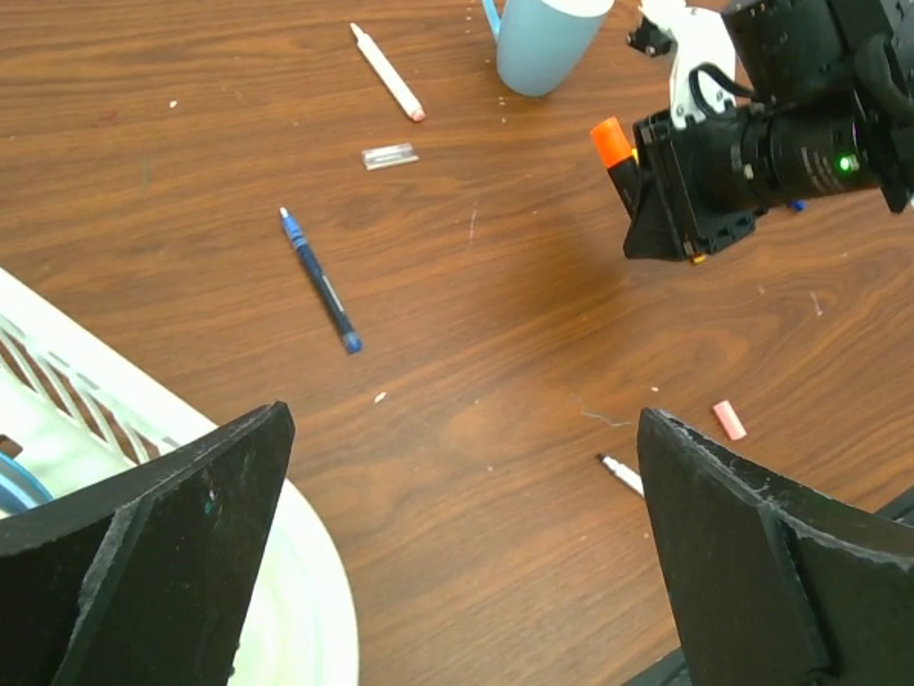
If this photo were printed on thin paper and viewed through the back against a light, would the dark blue pen at pixel (293,230) appear to the right or left of the pink cap at pixel (724,411)?
A: right
B: left
=> A
If you traced a finger across the picture starting from its left side, would it hit the dark blue pen at pixel (293,230) after the pink cap at pixel (724,411)?
A: yes
B: no
=> B
